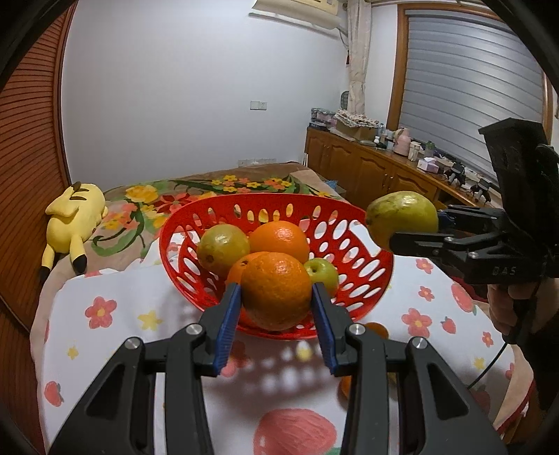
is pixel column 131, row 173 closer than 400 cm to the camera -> Yes
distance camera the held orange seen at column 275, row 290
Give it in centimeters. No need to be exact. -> Approximately 11 cm
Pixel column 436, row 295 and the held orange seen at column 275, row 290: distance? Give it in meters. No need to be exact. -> Approximately 0.34 m
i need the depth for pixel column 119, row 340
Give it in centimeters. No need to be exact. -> Approximately 18 cm
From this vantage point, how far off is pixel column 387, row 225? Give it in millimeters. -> Approximately 153 mm
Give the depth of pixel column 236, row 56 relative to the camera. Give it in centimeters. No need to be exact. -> Approximately 142 cm
